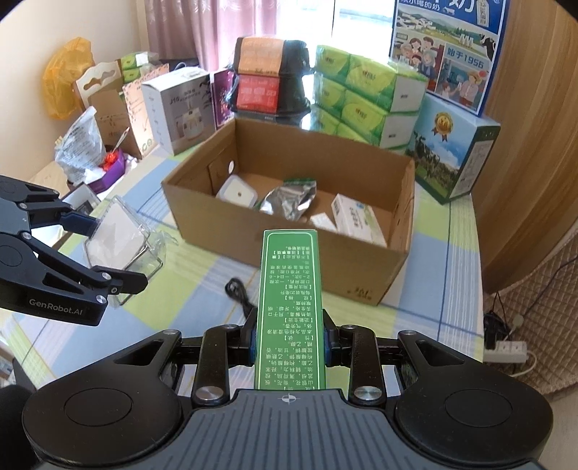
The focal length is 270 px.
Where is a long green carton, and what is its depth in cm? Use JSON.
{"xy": [289, 307], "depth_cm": 11.2}
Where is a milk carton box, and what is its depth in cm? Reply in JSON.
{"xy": [455, 152], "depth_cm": 43.2}
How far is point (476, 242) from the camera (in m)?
0.46
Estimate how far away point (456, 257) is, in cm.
43.8
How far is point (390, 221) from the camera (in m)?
0.49
